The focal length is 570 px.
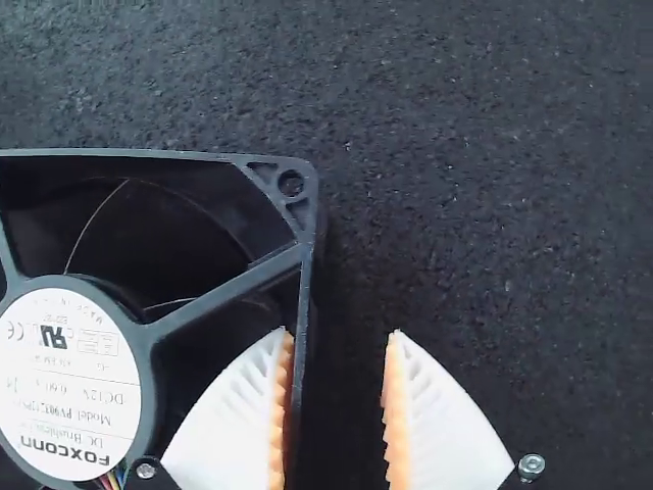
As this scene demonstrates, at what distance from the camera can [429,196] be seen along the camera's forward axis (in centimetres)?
13.1

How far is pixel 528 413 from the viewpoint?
0.395ft

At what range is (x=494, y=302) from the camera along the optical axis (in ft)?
0.412

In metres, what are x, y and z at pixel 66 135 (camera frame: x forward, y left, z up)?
(0.138, 0.075, 0.034)

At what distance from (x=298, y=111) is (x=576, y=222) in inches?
2.95

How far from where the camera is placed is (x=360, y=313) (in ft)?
0.415

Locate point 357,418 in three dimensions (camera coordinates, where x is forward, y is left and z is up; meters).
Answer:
(0.122, -0.005, -0.036)

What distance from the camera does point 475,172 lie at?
131mm

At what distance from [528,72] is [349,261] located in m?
0.071

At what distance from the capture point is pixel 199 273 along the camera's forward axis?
12.4 centimetres

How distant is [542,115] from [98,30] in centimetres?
13.1

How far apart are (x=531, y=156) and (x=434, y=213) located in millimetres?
30

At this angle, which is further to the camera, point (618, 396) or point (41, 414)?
point (618, 396)

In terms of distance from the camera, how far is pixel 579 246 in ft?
0.417

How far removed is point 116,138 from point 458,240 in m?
0.092

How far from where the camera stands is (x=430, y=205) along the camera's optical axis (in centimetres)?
13.0

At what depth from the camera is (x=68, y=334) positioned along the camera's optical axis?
0.306 feet

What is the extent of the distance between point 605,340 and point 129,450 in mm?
110

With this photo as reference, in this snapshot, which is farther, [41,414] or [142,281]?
[142,281]

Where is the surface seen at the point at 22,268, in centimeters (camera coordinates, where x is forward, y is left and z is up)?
(10.0, 6.5, -0.2)

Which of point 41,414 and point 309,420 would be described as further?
point 309,420
